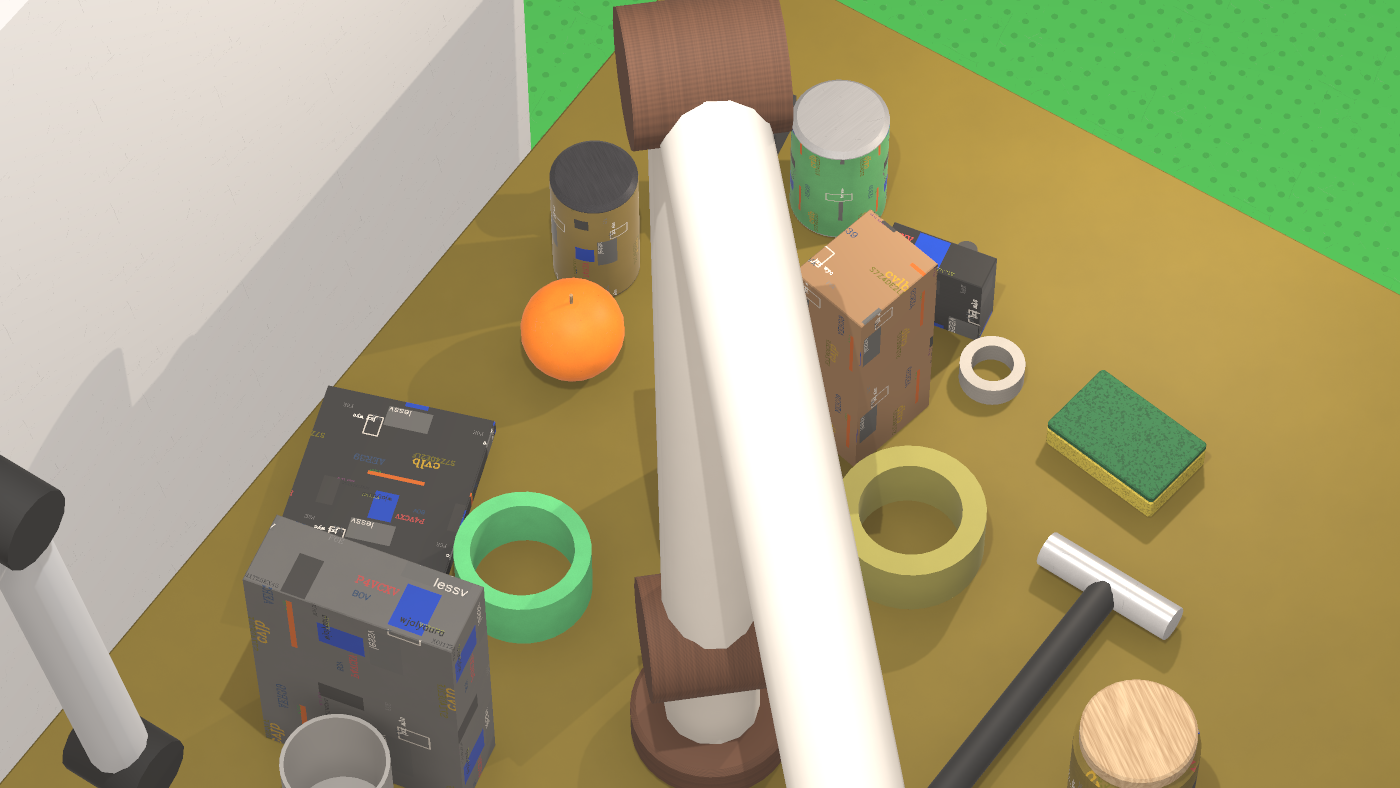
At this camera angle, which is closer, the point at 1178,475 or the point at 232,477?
the point at 1178,475

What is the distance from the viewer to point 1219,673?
3707 mm

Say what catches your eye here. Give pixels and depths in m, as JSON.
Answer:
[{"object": "jar", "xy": [1135, 739], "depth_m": 3.546}]

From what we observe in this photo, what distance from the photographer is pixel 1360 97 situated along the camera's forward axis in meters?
4.787

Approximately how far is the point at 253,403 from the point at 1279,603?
958 mm

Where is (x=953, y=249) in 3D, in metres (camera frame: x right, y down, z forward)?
(0.189, -0.108, 3.822)

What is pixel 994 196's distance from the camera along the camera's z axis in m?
3.937

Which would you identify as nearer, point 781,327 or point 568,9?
point 781,327

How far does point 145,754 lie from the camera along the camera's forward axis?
342.1 cm

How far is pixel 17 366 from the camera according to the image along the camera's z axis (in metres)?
3.831

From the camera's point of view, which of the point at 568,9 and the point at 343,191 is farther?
the point at 568,9

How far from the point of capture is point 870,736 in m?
2.977

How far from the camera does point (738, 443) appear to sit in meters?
3.013

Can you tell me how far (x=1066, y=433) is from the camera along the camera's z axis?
3.787m

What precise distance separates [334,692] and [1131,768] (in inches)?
21.90

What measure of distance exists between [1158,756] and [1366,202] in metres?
1.293

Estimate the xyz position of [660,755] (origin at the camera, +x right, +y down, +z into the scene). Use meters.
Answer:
(-0.028, 0.256, 3.632)

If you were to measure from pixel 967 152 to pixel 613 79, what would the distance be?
0.283 m
